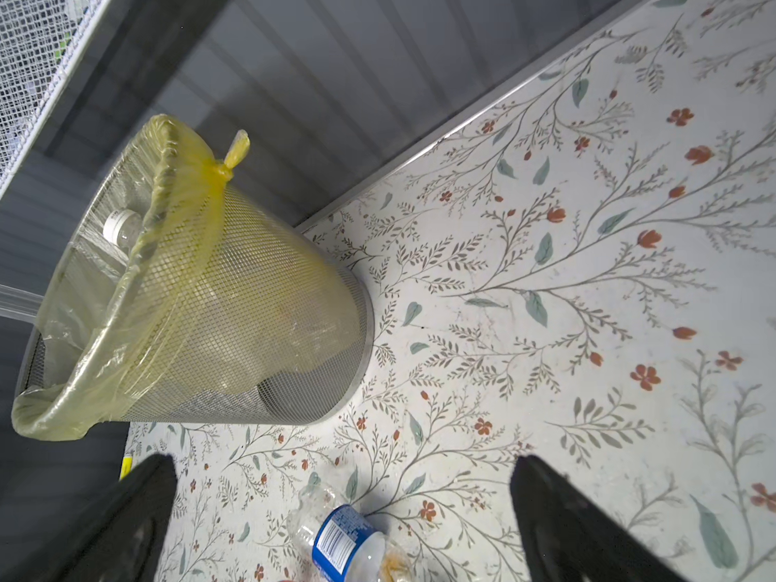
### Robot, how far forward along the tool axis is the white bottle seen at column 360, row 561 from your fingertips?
Roughly 0.100 m.

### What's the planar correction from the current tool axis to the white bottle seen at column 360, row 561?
0.010 m right; 0.245 m down.

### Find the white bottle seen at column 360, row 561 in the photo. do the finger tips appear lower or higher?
Higher.

